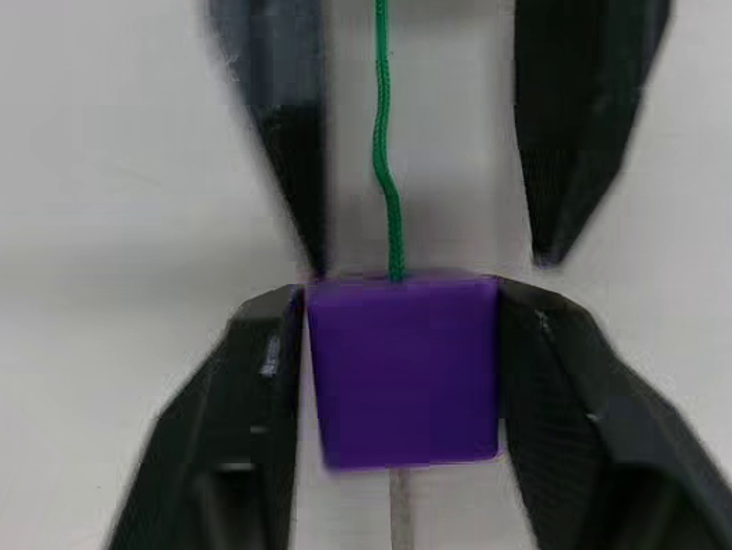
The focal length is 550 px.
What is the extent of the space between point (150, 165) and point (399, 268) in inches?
2.04

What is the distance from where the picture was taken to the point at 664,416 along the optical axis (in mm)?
65

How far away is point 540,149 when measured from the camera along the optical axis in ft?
0.286

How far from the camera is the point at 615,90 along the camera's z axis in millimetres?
74

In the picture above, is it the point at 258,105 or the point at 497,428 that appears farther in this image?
the point at 497,428

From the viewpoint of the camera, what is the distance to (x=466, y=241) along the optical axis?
4.16 inches

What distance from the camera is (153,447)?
62mm

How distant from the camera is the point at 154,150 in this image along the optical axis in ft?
0.339

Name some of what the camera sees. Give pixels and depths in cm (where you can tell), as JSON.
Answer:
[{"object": "purple block", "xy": [406, 368], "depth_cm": 8.6}, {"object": "green lace", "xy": [381, 137]}]

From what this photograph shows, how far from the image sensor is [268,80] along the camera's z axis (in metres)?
0.066

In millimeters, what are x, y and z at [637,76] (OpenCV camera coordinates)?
(36, -27, 74)

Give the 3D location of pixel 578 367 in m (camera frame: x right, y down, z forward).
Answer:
(0.026, 0.011, 0.068)

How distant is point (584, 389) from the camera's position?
0.213 feet

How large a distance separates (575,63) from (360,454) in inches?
2.64

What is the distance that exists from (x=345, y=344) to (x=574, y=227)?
39mm

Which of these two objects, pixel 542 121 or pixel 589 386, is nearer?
pixel 589 386

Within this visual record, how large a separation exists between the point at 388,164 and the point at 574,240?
0.117 ft
